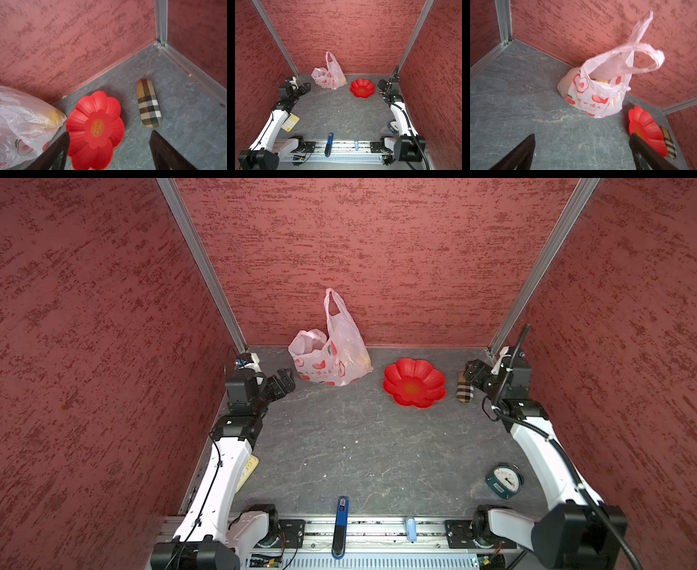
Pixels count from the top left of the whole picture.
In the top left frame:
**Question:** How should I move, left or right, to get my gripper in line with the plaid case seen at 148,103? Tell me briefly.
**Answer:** Easy: right.

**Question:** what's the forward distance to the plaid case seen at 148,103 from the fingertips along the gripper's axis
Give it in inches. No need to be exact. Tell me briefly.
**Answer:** 7 in ahead.

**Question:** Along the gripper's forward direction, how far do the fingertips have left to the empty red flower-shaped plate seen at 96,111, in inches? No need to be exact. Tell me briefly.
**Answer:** I'd say 11 in.

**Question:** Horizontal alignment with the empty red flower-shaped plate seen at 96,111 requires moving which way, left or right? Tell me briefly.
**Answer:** Looks like left.

